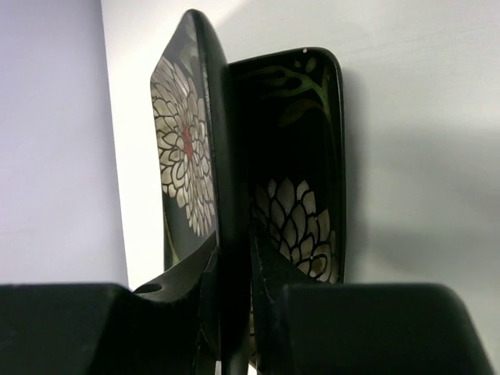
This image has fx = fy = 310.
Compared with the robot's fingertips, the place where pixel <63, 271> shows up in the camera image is lower.
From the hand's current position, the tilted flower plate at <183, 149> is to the left.
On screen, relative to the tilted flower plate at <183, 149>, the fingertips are lower.
